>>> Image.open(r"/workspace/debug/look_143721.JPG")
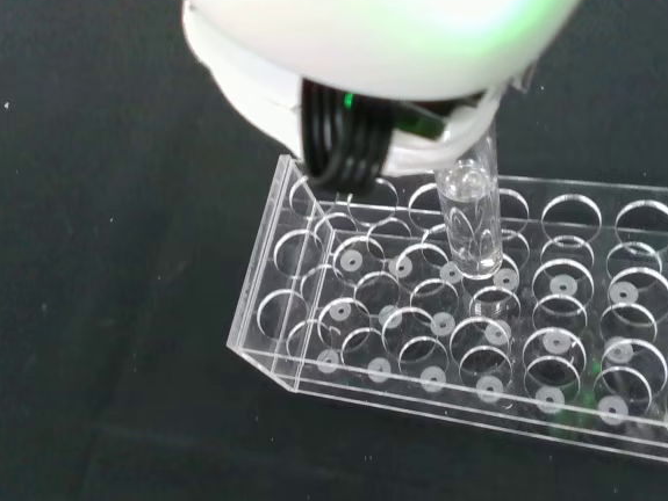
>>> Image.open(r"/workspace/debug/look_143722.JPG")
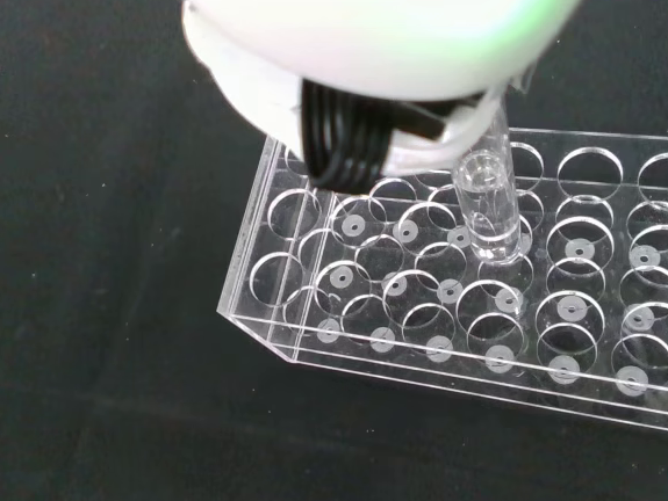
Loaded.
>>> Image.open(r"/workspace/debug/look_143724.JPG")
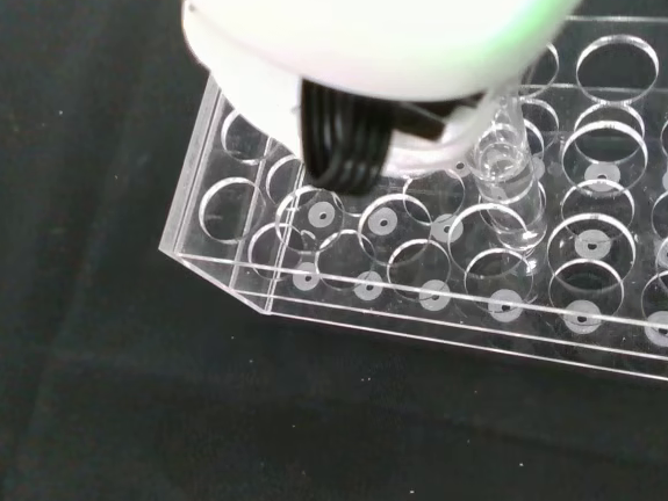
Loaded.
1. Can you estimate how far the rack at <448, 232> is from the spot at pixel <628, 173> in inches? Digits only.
2.4
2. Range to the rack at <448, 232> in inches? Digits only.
9.8
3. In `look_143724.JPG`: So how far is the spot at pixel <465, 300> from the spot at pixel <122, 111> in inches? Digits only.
6.8
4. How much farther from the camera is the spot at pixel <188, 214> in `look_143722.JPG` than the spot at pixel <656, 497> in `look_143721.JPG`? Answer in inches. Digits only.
3.0
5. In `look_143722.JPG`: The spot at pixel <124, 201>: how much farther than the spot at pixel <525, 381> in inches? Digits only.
3.3
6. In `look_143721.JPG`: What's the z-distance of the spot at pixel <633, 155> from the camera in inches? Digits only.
12.6
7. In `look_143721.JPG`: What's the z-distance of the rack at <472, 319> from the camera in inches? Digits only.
12.1
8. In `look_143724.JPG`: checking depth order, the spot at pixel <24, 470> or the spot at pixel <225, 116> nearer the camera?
spot at pixel <225, 116>
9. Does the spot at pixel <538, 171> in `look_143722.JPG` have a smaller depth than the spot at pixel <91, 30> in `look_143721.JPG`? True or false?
True.
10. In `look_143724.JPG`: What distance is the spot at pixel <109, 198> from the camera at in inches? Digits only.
11.8
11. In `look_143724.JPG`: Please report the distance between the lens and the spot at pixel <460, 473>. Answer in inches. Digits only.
8.9
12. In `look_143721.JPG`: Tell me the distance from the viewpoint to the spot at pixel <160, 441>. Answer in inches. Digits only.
12.9
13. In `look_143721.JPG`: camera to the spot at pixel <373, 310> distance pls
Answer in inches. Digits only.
12.6
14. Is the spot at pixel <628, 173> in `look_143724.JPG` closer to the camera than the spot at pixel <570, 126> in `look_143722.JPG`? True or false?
True.
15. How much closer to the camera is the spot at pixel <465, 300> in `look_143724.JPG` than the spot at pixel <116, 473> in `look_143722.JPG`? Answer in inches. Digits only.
2.6
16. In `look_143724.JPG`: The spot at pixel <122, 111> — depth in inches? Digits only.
12.3
